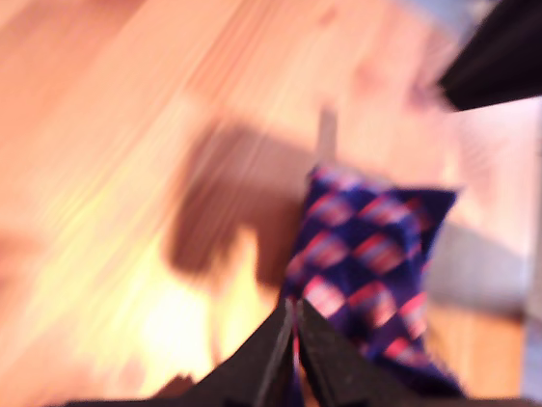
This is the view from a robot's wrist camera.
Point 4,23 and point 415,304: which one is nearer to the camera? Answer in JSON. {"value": "point 415,304"}
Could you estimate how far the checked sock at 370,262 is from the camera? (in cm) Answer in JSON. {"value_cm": 22}
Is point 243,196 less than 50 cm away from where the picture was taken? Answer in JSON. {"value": true}
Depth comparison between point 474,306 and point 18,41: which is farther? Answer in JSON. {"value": "point 474,306"}
